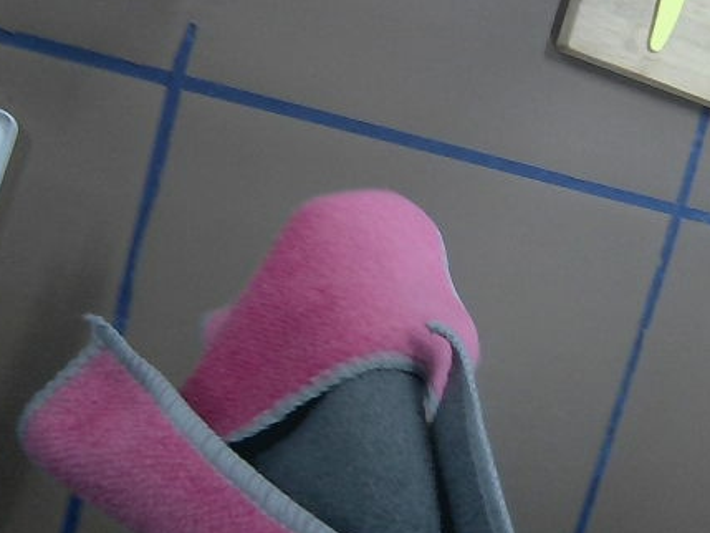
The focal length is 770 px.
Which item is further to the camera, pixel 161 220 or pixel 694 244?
pixel 694 244

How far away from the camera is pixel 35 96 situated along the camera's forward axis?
1.595 ft

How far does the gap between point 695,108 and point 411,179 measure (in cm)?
24.3

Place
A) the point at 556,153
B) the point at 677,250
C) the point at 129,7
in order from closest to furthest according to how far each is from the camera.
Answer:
1. the point at 129,7
2. the point at 556,153
3. the point at 677,250

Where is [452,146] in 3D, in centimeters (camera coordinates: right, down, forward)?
(7.1, -8.8, 55.5)

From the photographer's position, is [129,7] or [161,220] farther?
[161,220]

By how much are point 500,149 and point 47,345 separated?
0.34 meters

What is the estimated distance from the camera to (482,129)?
1.830ft

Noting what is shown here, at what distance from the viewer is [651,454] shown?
0.65 metres

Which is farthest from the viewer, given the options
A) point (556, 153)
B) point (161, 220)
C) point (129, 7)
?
point (556, 153)

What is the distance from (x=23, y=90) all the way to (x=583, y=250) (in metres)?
0.41

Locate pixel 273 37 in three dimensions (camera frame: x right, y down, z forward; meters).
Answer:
(-0.054, -0.153, 0.510)

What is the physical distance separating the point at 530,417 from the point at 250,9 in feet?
1.24

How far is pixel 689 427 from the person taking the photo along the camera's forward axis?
658mm

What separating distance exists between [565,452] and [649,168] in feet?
0.79

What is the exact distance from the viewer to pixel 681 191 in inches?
23.92

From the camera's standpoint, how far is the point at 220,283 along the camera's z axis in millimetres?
539

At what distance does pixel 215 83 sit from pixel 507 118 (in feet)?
0.69

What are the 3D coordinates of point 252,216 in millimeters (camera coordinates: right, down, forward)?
(-70, -35, 533)

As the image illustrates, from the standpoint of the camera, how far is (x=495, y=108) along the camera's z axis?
55.7 centimetres

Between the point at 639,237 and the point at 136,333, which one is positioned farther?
the point at 639,237

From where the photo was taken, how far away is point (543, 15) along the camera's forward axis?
0.55m

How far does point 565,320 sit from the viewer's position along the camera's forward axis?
60.8 centimetres
